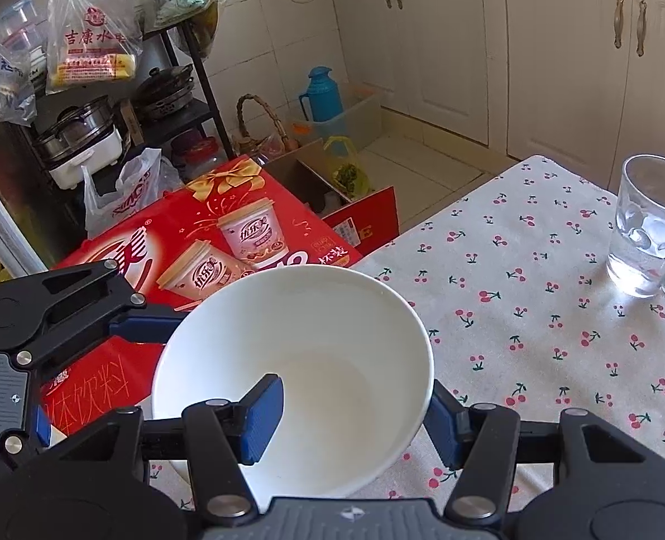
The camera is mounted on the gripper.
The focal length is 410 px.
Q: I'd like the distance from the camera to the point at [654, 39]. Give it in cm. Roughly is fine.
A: 62 centimetres.
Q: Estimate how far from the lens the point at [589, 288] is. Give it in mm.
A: 295 millimetres.
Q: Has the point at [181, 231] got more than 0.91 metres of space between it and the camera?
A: No.
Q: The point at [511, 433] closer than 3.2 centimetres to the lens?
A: No.
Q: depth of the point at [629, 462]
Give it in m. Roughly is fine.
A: 0.06 metres.
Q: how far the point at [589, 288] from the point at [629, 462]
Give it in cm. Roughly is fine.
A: 28 centimetres.
